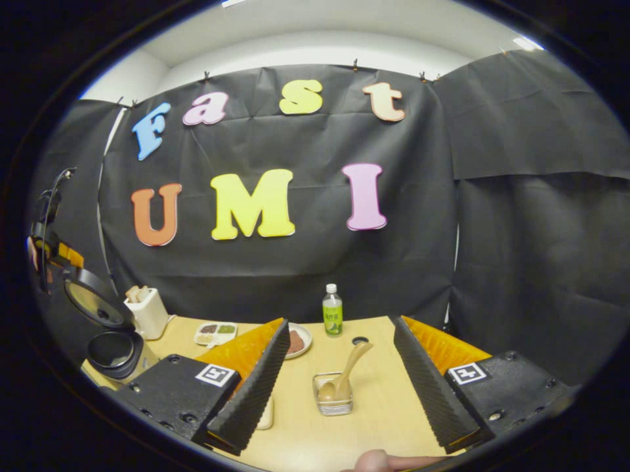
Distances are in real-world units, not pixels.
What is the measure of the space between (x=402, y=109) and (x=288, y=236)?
973 millimetres

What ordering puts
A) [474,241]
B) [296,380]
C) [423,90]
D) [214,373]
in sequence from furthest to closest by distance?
[423,90] → [474,241] → [296,380] → [214,373]

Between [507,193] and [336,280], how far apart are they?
0.86 m

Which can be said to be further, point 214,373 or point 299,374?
point 299,374

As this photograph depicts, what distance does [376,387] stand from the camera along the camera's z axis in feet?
1.24

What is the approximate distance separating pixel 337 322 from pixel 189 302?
28.16 inches

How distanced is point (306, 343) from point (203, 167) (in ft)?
3.02

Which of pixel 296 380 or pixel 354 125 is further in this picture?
pixel 354 125

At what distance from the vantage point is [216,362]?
8.0cm

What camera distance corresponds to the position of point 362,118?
34.17 inches

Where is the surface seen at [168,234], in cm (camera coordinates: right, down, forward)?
(-69.2, -1.2, 81.3)

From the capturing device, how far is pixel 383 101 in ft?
2.85

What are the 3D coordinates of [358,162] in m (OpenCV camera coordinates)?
(0.188, -0.371, 0.872)

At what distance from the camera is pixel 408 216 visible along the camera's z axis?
0.90 metres

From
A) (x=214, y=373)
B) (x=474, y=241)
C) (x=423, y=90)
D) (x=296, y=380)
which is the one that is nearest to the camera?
(x=214, y=373)

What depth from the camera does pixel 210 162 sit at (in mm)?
830

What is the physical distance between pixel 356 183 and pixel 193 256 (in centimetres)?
81.1

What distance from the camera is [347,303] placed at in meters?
0.89

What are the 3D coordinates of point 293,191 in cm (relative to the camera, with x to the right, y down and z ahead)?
(-9.5, -21.2, 87.1)

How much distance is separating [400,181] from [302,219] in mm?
487

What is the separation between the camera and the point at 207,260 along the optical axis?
848mm

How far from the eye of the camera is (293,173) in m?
0.87

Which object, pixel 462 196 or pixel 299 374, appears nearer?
pixel 299 374
